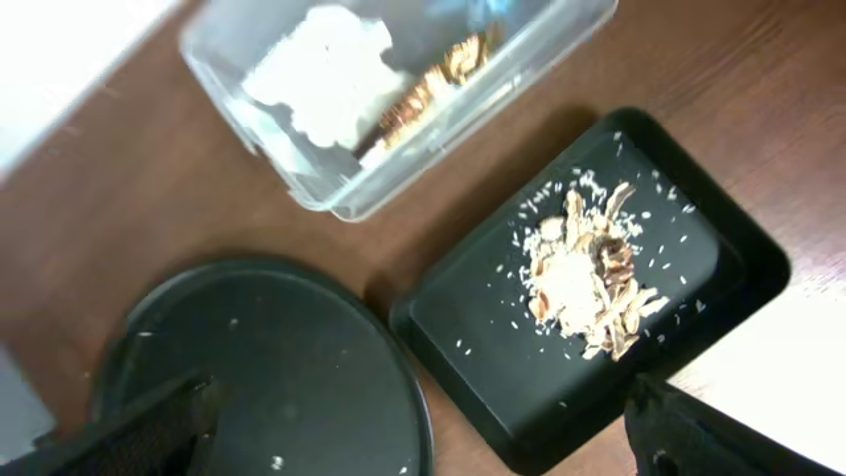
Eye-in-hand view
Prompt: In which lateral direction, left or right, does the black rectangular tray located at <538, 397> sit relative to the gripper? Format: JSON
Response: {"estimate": "right"}

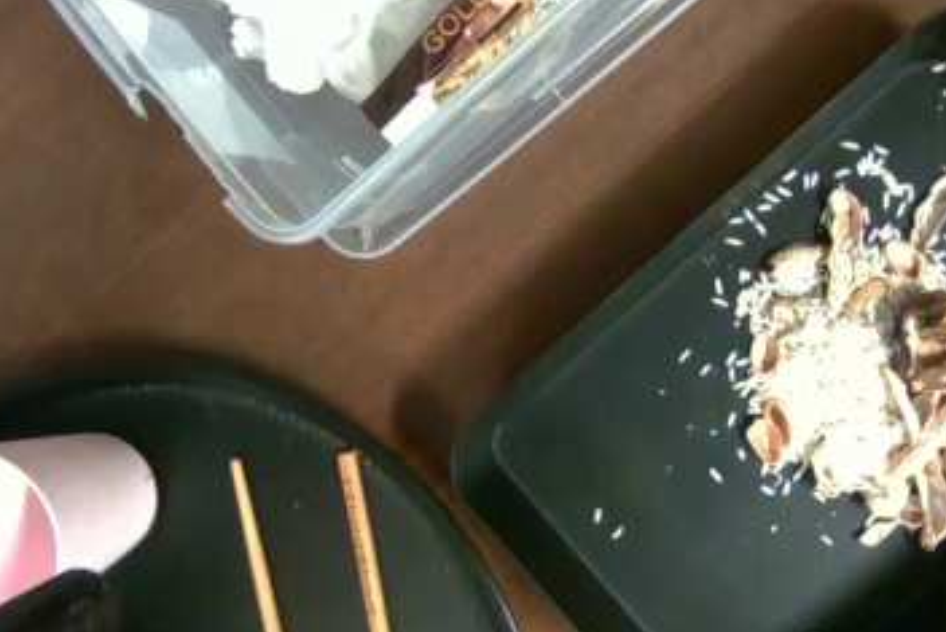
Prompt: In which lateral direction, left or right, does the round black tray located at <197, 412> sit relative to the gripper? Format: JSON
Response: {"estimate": "left"}

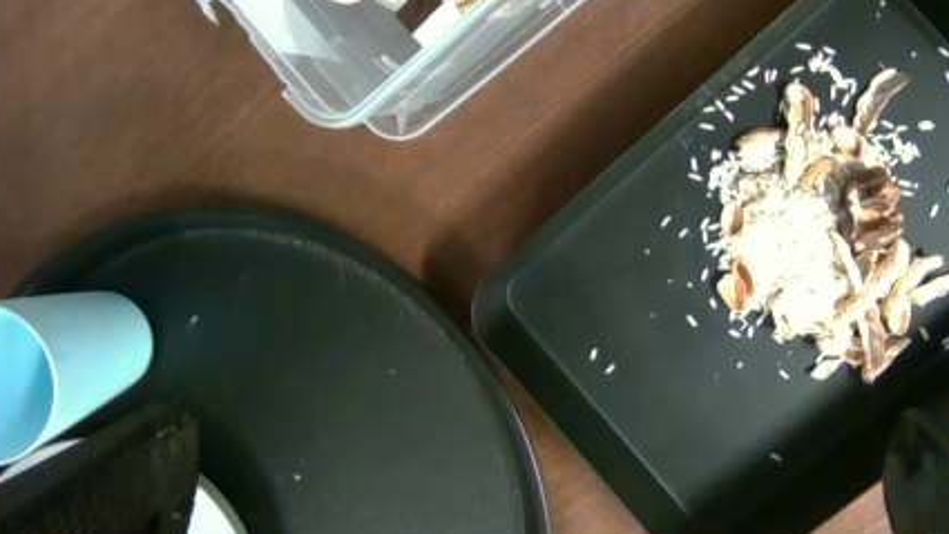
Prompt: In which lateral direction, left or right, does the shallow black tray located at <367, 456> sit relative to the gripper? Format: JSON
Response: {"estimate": "left"}

